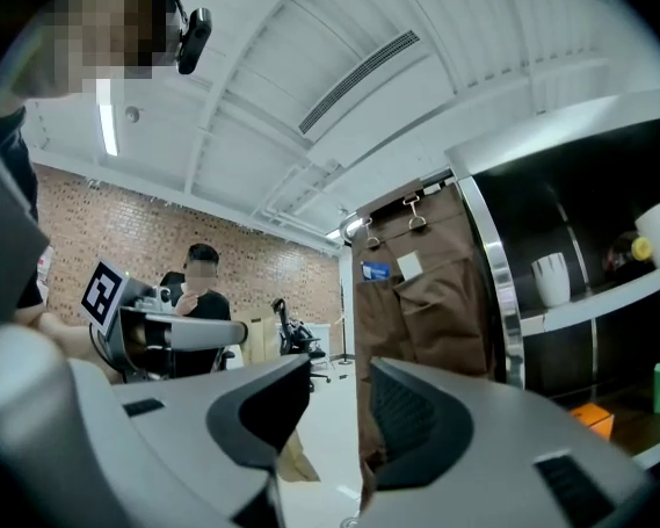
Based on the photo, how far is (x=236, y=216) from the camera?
265.2cm

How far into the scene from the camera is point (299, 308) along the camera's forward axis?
10.265 feet

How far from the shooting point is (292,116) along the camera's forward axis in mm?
1634

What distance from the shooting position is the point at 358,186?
8.267 feet

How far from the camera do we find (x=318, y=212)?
10.171ft

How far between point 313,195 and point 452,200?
2.54 metres

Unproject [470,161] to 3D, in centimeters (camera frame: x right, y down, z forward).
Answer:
(23.5, -17.7, 22.3)

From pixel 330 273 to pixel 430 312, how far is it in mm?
3572

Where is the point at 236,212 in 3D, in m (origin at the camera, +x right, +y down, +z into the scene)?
(-1.539, -0.837, 2.655)

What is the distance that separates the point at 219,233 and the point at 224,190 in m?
0.66

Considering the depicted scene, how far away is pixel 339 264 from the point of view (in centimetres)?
385.3

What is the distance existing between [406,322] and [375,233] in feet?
0.65

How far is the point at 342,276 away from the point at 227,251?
7.320 feet

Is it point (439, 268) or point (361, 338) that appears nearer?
point (439, 268)

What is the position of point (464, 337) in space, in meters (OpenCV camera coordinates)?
(0.186, 0.101, 0.194)

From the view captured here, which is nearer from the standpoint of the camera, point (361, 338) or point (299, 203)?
point (361, 338)

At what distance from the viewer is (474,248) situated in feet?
0.73

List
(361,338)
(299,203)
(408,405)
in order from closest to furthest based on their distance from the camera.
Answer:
(408,405) → (361,338) → (299,203)

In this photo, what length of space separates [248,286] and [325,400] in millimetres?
1954

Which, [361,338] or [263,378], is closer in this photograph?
[263,378]

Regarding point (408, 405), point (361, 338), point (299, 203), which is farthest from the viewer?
point (299, 203)

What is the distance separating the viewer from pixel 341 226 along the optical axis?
448 millimetres

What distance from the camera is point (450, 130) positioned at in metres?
1.56
